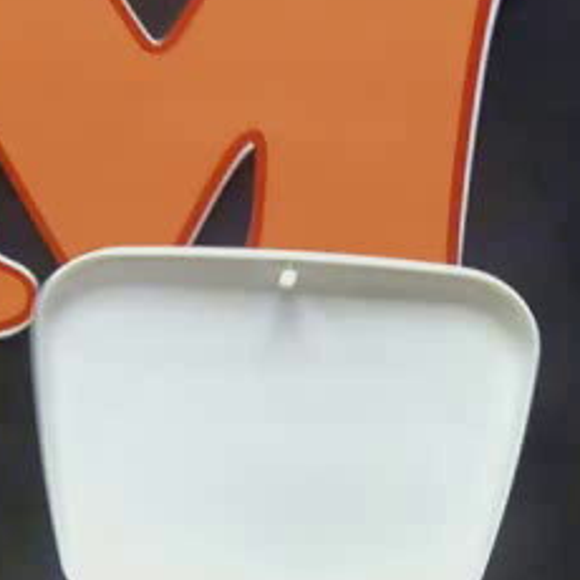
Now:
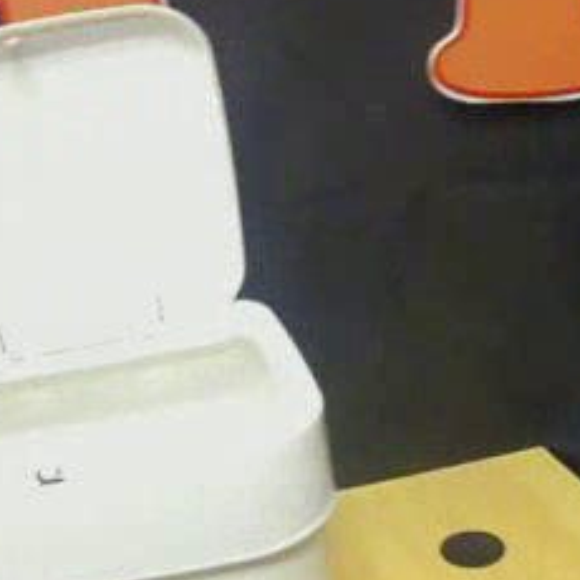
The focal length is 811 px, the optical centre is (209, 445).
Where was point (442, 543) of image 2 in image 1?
out of view
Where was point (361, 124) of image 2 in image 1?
out of view
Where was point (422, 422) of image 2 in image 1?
out of view
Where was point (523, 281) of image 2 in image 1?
out of view
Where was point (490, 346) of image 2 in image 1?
out of view
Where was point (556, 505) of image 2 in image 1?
out of view
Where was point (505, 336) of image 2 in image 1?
out of view
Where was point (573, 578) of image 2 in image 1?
out of view
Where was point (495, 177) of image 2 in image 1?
out of view
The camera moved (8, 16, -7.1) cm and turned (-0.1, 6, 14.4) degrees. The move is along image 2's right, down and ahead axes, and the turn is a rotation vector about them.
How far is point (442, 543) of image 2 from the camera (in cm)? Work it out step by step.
Match in image 1: out of view, so can't triangulate
Depth: about 66.8 cm
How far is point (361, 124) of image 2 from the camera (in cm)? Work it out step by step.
Match in image 1: out of view, so can't triangulate
Depth: about 53.3 cm
